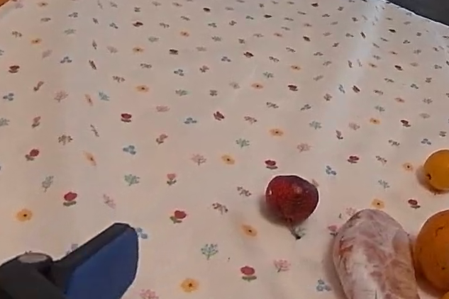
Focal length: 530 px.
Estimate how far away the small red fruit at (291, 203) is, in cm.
26.0
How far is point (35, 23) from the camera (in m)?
0.332
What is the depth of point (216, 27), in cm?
42.2
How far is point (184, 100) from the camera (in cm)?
32.1
